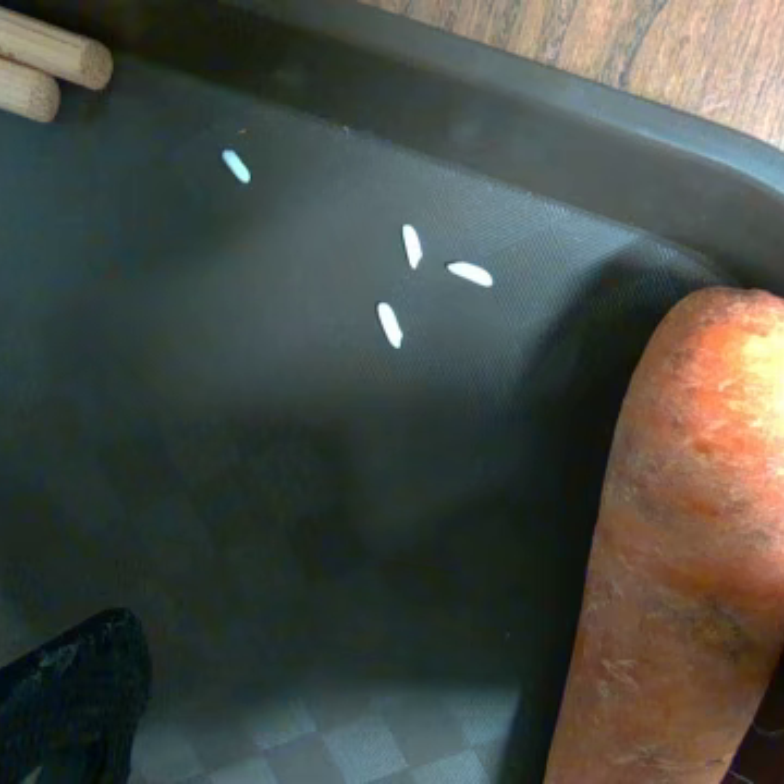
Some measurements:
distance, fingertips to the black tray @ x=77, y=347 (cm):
8.1
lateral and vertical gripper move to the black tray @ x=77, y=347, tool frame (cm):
left 6.5, up 2.7
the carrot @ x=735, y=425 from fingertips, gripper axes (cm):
right 3.2, up 3.3, forward 0.0
